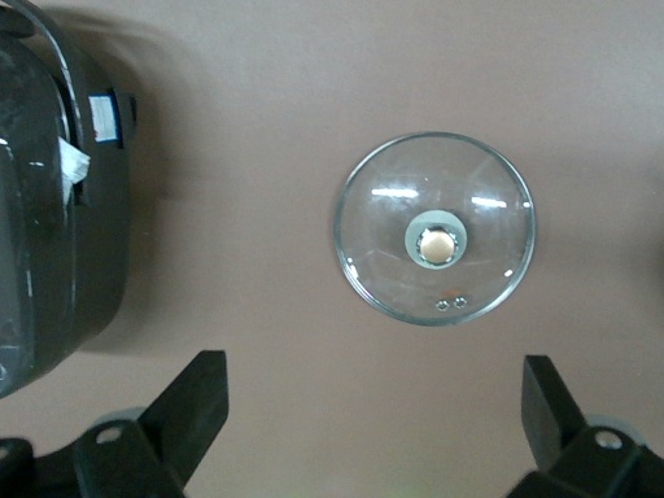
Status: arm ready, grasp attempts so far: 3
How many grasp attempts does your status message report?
The status message reports 3 grasp attempts so far.

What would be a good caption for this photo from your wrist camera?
A round glass lid lies on a plain beige surface near a black object, with two dark gripper fingers in view.

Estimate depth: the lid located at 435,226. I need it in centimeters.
56.8 centimetres.

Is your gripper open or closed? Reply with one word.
Open

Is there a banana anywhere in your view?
No, there is no banana in view.

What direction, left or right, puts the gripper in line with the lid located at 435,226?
Right.

